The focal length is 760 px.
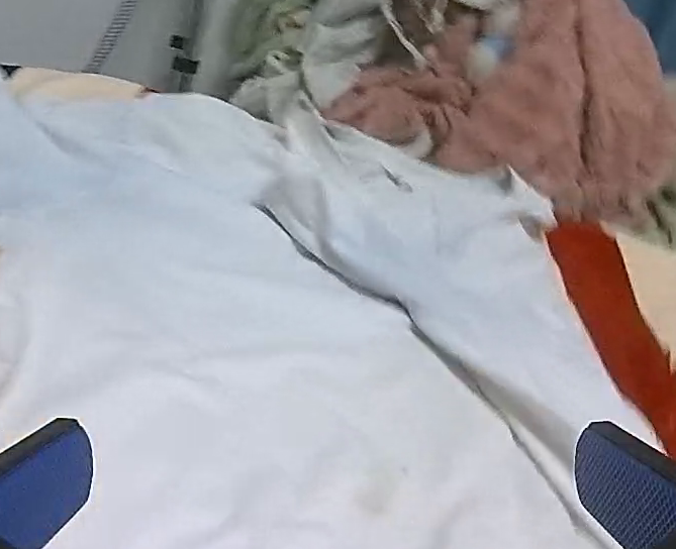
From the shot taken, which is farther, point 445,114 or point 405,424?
point 445,114

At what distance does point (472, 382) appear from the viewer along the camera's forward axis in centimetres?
42.7

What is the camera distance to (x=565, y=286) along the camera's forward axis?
2.062ft

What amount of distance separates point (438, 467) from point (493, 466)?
0.098ft

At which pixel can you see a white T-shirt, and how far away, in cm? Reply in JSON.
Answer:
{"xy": [228, 352], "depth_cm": 39.3}

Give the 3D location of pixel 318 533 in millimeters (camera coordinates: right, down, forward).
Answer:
(-8, 108, 302)

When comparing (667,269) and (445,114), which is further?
(445,114)

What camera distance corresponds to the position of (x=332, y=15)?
4.269 ft

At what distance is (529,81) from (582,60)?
12.1 cm

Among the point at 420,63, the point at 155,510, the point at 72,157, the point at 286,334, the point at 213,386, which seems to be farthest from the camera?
the point at 420,63

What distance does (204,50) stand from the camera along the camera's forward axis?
1557mm

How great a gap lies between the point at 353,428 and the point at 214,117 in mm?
323

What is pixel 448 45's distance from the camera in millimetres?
1270

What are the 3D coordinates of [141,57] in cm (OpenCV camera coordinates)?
(-42.5, -46.9, 154.6)

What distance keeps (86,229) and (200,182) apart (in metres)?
0.12

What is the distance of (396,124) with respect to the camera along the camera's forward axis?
127.4cm

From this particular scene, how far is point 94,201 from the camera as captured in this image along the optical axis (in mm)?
468

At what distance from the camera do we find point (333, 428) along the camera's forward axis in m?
0.36
